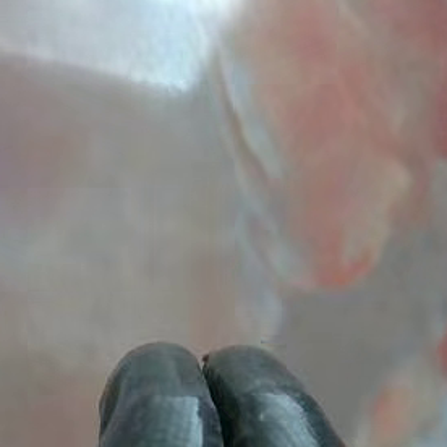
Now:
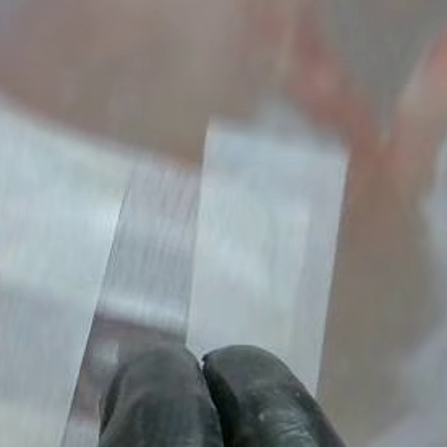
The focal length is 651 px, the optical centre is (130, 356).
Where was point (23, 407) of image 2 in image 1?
out of view
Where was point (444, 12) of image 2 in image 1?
[378, 373]
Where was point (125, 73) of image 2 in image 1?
out of view
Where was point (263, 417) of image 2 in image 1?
on the gripper
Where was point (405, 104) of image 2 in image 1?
out of view
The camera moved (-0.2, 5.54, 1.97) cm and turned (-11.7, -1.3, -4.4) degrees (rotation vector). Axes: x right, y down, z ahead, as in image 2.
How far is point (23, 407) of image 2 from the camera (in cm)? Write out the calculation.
Match in image 1: out of view, so can't triangulate
Depth ≈ 14.4 cm
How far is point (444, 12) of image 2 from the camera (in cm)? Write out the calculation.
Match in image 1: (378, 373)
Lens distortion: small
Corrected for the turn = (378, 373) rotated by (11.7, 1.3, 4.4) degrees = (401, 259)
Parallax in y = 259 - 12 = 247 px
Pixels from centre = 259 - 356 = -97 px
Depth = (focal length · move down - pixels from centre · move ahead) / parallax = (651 · 5.54 - (-97) · 1.97) / 247 = (3606.54 - (-191.09)) / 247 = 3797.63 / 247 = 15.4 cm
